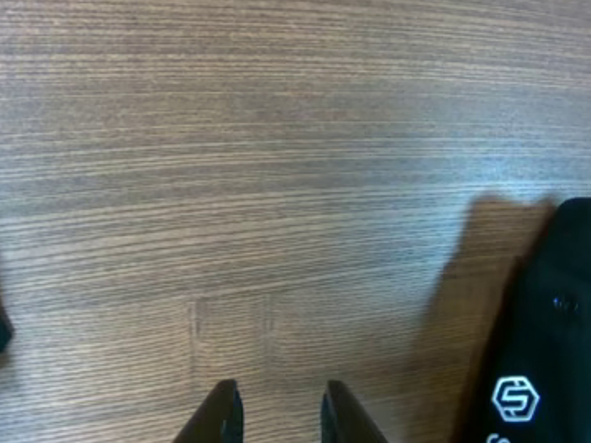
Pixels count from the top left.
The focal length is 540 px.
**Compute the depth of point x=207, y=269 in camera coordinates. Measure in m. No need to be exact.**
Measured from the camera, point x=207, y=269 is 0.25 meters away.

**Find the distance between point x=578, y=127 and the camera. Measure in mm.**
Point x=578, y=127 is at a depth of 323 millimeters.

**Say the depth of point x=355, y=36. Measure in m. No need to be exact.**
Relative to the camera, point x=355, y=36 sits at a depth of 0.27 meters.

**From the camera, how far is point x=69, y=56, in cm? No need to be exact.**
The range from the camera to point x=69, y=56 is 23 centimeters.

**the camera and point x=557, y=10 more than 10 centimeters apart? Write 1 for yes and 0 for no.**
1

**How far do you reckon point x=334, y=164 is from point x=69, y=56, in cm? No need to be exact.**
The distance of point x=334, y=164 from point x=69, y=56 is about 13 centimeters.

